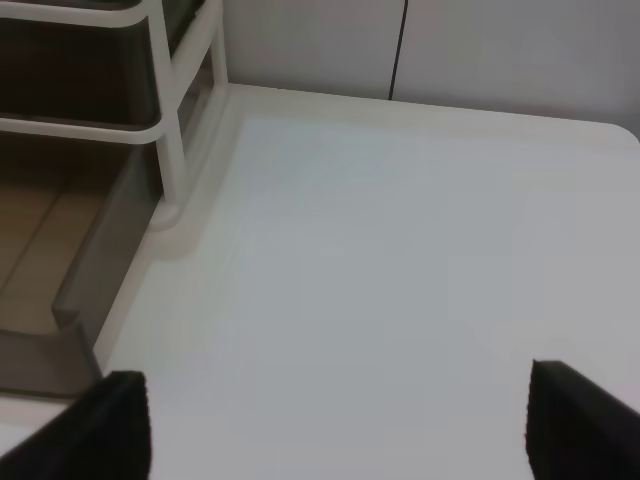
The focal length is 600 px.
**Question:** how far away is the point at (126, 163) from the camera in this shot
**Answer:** Somewhere near 36.3cm.

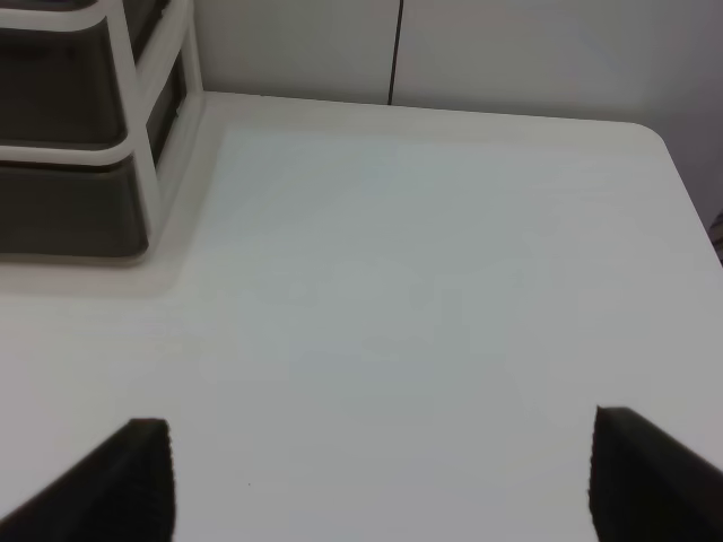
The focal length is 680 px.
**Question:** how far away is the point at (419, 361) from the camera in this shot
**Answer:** Somewhere near 37.4cm.

